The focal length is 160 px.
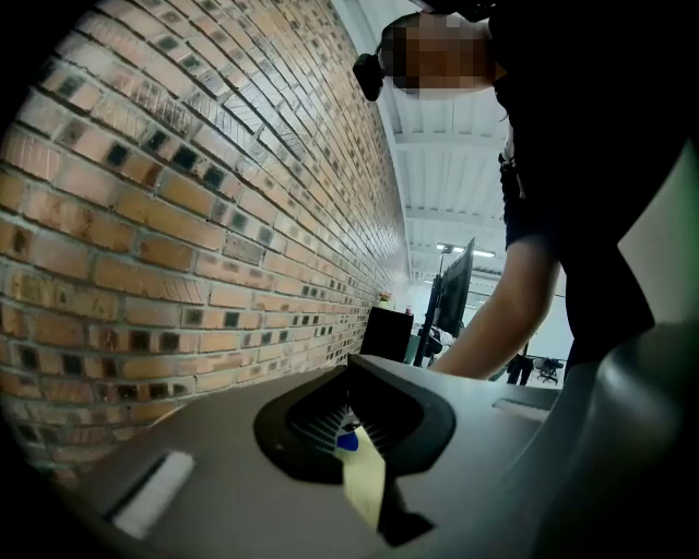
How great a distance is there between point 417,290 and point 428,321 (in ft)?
11.922

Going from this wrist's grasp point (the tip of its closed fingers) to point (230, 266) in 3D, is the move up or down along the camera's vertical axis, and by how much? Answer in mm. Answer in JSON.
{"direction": "up", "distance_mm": 79}

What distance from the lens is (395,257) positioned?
102.39 inches

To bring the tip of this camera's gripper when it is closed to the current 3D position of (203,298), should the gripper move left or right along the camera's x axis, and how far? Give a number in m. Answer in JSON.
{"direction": "left", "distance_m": 0.338}

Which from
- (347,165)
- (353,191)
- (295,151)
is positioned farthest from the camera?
(353,191)

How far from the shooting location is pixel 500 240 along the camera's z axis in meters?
3.123

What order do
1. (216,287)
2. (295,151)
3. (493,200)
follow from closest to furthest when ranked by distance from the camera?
1. (216,287)
2. (295,151)
3. (493,200)

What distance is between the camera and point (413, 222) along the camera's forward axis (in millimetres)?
3612

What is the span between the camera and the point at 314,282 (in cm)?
69.4

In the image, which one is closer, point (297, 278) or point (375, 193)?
point (297, 278)

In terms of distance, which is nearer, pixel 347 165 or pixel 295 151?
pixel 295 151

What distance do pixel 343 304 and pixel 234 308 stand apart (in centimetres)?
69.7

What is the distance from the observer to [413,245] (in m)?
4.693

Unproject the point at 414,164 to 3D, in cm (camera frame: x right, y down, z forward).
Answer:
(96.2, -168.6, 207.7)

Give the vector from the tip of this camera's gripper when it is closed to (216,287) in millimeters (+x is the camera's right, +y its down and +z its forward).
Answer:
(-321, -29, 216)

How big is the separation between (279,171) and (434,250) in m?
4.934

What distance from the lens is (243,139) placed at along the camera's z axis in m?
0.288

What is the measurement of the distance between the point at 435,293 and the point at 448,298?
308 mm

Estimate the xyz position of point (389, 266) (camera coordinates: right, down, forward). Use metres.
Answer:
(0.542, -0.144, 2.214)

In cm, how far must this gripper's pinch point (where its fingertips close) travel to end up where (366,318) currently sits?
154.1

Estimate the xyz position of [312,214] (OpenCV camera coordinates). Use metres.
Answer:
(-0.141, -0.241, 0.599)

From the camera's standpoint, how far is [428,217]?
3.183 metres

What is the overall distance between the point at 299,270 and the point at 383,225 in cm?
122.1

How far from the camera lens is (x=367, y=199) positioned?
1.071 m

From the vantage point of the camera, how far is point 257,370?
467 millimetres

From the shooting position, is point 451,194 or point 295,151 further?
point 451,194

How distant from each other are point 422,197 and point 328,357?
315.9cm
